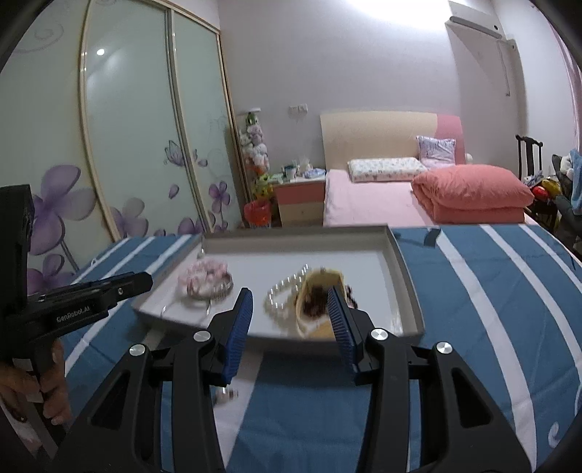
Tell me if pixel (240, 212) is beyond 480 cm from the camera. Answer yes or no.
no
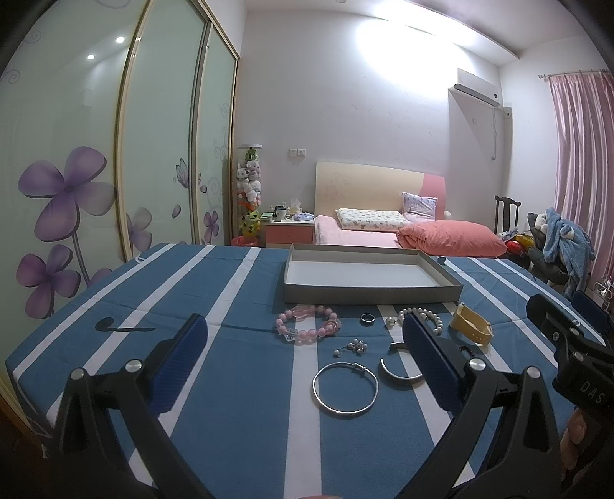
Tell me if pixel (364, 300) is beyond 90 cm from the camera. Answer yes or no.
no
